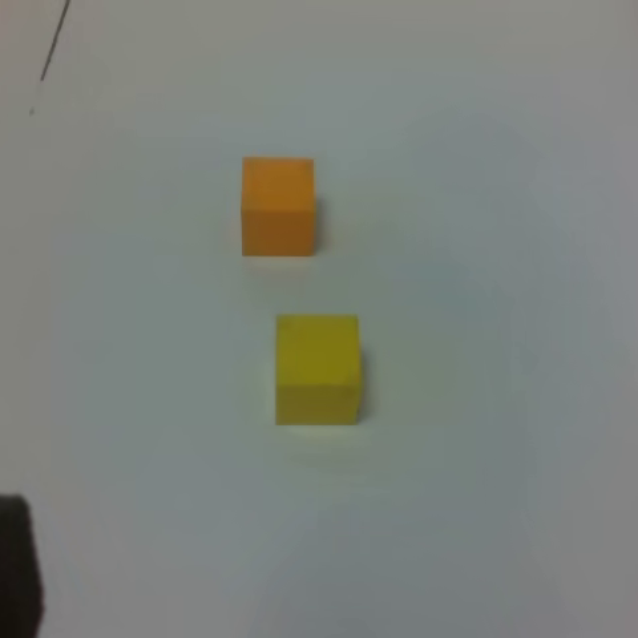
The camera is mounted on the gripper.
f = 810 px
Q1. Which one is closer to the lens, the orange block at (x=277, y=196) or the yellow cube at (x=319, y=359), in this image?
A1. yellow cube

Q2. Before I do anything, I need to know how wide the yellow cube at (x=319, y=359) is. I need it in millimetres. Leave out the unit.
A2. 40

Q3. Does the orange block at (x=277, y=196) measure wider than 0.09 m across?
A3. No.

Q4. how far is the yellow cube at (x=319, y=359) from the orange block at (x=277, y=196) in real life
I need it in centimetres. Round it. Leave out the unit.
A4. 11

